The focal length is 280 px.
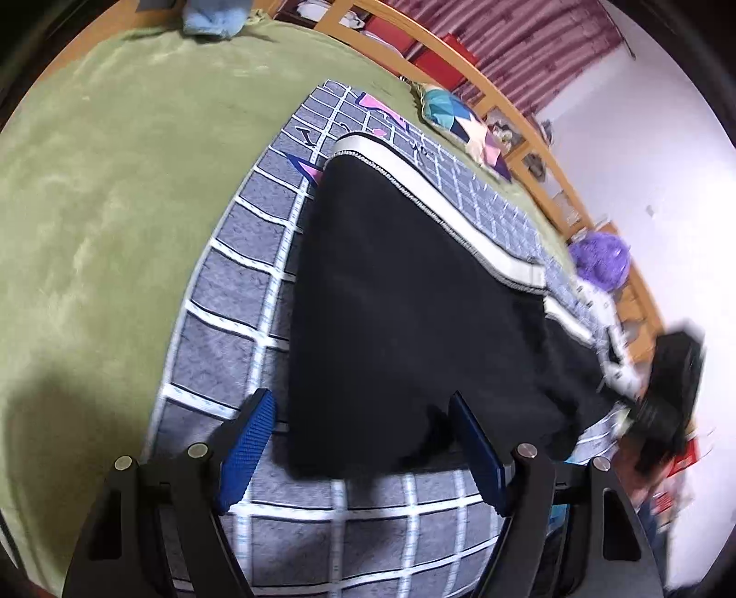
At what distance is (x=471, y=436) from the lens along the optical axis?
0.294 feet

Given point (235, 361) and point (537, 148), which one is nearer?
point (235, 361)

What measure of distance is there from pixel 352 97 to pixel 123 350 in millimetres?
488

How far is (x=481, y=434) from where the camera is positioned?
8.3cm

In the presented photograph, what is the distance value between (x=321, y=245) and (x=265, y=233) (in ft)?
0.11

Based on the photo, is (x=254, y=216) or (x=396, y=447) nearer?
(x=396, y=447)

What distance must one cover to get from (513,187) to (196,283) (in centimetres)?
114.6

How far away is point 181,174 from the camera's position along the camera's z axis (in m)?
0.13

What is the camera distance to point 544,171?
1.77 meters

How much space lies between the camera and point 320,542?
3.44 inches

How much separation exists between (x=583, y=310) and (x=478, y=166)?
0.53 meters

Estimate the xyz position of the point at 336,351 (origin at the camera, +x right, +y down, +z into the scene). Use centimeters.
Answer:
(-1.1, 1.4, 12.3)

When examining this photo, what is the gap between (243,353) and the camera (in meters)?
0.11

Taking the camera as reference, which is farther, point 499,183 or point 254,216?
point 499,183

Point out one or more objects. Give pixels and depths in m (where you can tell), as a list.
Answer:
- grey checked sheet [229, 322]: 0.111 m
- green blanket [106, 193]

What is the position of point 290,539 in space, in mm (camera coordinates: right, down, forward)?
(-28, 85, 82)

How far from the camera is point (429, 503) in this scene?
124mm

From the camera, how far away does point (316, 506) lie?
3.73 inches
